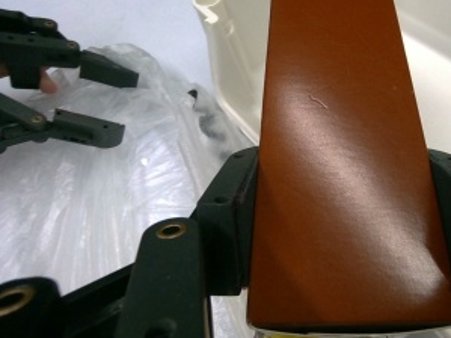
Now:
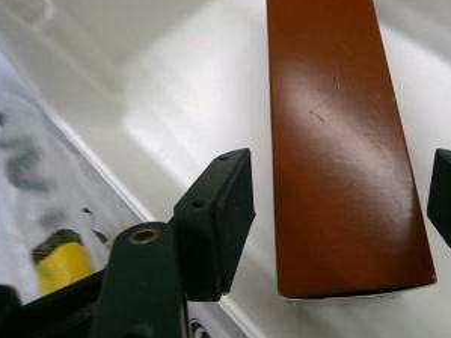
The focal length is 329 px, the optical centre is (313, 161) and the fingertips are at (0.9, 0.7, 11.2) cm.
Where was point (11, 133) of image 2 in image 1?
[200, 103]
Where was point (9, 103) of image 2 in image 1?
[199, 85]
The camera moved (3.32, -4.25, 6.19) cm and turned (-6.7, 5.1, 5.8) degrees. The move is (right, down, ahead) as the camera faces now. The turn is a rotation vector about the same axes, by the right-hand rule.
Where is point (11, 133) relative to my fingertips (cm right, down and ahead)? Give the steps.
In image 1: (200, 103)
Lens distortion: small
Without the rotation = (200, 103) rotated by (6.7, -5.1, -5.8) degrees = (155, 74)
Shift in x = 155 - 11 = 144 px
Pixels from centre = 155 - 313 = -158 px
Depth = (focal length * move right - pixels from centre * move ahead) / shift = (329 * 3.32 - (-158) * 6.19) / 144 = (1092.28 - (-978.02)) / 144 = 2070.3 / 144 = 14.4 cm
Right of the camera = (x - centre x) * depth / focal length = (11 - 313) * 14.4 / 329 = -13.2 cm
Down from the camera = (y - centre y) * depth / focal length = (133 - 161) * 14.4 / 329 = -1.2 cm
From the fingertips = (right, down, depth) - fingertips = (-13.2, -1.2, 14.4) - (0.9, 0.7, 11.2) = (-14.1, -1.9, 3.2) cm
Between the fingers? no
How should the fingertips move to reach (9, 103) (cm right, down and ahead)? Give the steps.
In image 1: (199, 85)
Lens distortion: small
Without the rotation = (199, 85) rotated by (6.7, -5.1, -5.8) degrees = (151, 54)
Shift in x = 151 - 9 = 142 px
Pixels from centre = 151 - 313 = -162 px
Depth = (focal length * move right - pixels from centre * move ahead) / shift = (329 * 3.32 - (-162) * 6.19) / 142 = (1092.28 - (-1002.78)) / 142 = 2095.06 / 142 = 14.8 cm
Right of the camera = (x - centre x) * depth / focal length = (9 - 313) * 14.8 / 329 = -13.7 cm
Down from the camera = (y - centre y) * depth / focal length = (103 - 161) * 14.8 / 329 = -2.6 cm
From the fingertips = (right, down, depth) - fingertips = (-13.7, -2.6, 14.8) - (0.9, 0.7, 11.2) = (-14.6, -3.3, 3.6) cm
Between the fingers? no
